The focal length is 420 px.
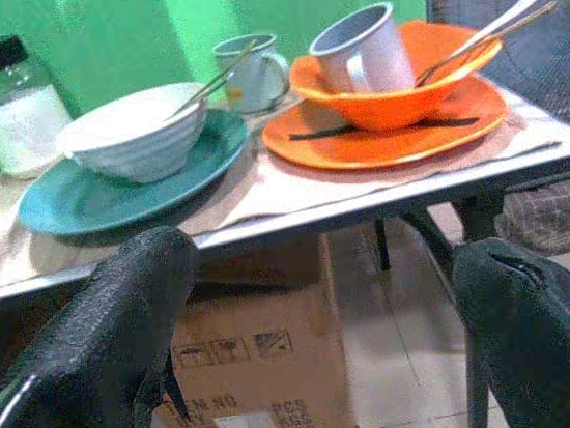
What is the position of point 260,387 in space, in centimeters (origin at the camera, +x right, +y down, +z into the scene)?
(-3.8, 26.7, 65.0)

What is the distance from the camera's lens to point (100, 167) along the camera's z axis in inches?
15.22

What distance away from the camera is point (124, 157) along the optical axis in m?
0.376

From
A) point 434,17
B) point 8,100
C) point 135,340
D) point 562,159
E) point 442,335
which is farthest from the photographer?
point 442,335

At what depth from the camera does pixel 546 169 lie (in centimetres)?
30.2

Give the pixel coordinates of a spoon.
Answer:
(212, 80)

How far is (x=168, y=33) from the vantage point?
55.4 cm

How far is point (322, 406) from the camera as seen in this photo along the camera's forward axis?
0.700m

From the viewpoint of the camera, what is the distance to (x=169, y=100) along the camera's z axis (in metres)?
0.463

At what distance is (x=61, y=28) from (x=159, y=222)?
36.2cm

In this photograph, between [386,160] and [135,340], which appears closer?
[135,340]

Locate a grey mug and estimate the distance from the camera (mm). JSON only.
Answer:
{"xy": [363, 51], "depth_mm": 355}

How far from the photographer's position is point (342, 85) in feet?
1.249

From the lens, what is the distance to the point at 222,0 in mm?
534

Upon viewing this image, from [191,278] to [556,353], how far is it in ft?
0.241

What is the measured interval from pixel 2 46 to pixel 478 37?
19.63 inches

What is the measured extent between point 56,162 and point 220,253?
31.0 cm

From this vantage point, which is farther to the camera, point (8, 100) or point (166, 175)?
point (8, 100)

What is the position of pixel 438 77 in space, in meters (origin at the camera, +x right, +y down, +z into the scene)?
(0.143, -0.127, 0.391)
